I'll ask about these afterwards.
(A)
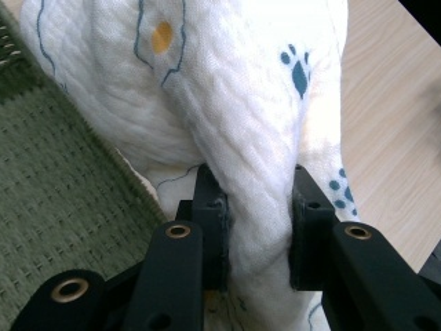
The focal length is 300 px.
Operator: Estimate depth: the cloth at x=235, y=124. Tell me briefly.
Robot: About 3.0 inches from the camera.
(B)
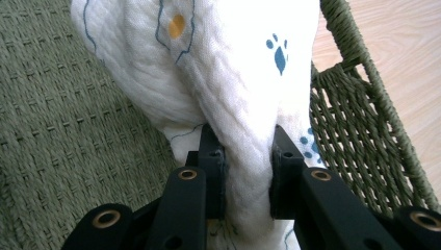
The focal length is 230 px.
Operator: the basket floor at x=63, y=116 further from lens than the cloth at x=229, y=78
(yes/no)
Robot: yes
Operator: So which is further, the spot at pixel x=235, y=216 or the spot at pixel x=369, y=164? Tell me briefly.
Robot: That's the spot at pixel x=369, y=164.
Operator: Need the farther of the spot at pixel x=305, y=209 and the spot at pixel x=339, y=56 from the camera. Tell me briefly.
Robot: I think the spot at pixel x=339, y=56.
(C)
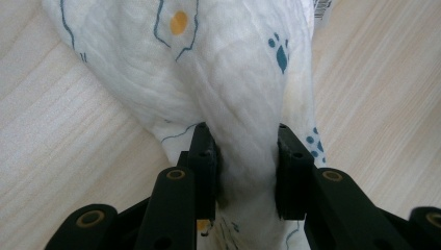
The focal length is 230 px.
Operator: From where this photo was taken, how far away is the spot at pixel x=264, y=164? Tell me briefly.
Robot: It's about 3.1 inches away.
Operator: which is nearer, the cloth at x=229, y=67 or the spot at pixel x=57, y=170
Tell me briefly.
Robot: The cloth at x=229, y=67.
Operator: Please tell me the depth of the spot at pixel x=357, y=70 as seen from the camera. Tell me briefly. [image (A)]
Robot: 17.3 inches or so.
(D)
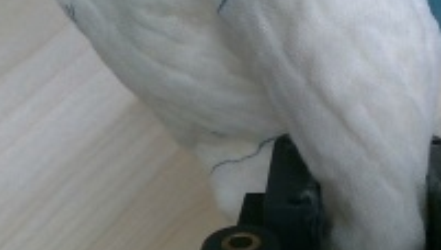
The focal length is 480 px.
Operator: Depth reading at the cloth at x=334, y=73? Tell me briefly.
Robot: It's 2.9 inches away.
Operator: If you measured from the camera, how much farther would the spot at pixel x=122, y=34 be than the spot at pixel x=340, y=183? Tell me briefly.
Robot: 0.8 inches behind.
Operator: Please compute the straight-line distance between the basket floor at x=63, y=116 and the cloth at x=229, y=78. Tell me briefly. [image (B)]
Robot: ~6.8 inches
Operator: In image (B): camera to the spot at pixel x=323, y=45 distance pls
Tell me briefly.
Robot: About 12.0 inches from the camera.
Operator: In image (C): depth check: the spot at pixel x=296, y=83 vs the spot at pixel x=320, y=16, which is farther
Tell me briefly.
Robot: The spot at pixel x=320, y=16 is the farther one.
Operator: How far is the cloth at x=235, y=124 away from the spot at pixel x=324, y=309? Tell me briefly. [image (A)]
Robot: ~2.1 inches
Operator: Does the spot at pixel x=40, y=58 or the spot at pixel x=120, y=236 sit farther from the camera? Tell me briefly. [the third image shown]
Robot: The spot at pixel x=40, y=58 is farther.
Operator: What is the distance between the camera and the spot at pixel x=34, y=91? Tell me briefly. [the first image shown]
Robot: 12.0 inches or so.
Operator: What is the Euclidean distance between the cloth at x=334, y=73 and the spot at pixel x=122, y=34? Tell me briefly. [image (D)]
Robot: approx 1.8 inches
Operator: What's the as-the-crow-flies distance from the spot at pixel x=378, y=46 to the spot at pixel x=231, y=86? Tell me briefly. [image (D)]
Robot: They're about 1.3 inches apart.
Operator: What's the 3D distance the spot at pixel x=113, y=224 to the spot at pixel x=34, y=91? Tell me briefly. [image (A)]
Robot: Somewhere around 6.2 inches.
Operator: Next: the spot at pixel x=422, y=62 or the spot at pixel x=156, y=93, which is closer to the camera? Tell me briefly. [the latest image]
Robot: Closer: the spot at pixel x=422, y=62
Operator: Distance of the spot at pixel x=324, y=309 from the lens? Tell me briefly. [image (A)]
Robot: Around 3.0 inches.
